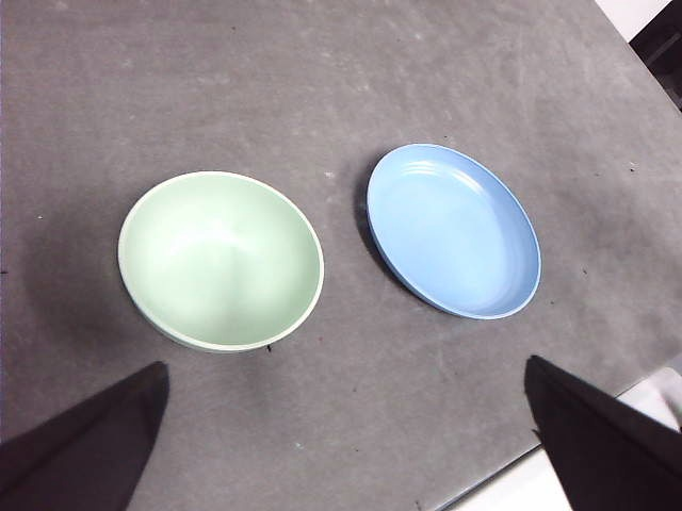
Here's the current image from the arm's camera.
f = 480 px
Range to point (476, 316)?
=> 43.7 cm
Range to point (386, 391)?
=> 38.9 cm
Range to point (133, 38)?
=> 45.3 cm
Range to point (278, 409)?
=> 34.9 cm
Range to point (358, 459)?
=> 35.4 cm
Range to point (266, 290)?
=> 37.4 cm
